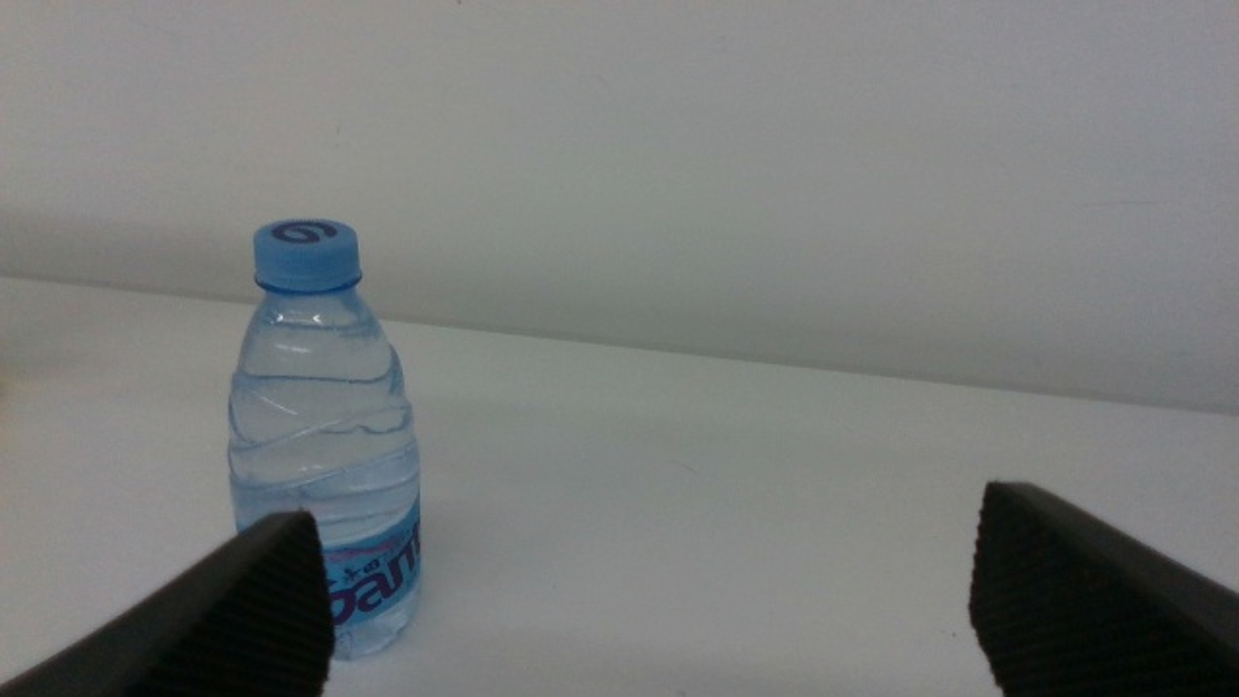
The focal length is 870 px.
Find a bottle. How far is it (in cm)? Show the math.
Pixel: (324, 461)
Endpoints: (231, 440), (415, 440)
Size in the image = 415 − 231 = 184 px
Physical size ≈ 6.1 cm
Depth = focal length × physical size ÷ size in the image = 870 × 6.1 ÷ 184 = 28.8 cm
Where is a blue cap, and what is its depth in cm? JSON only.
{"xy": [306, 262], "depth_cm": 26.9}
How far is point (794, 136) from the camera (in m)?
0.575
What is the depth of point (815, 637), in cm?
36.9
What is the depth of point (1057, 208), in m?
0.583
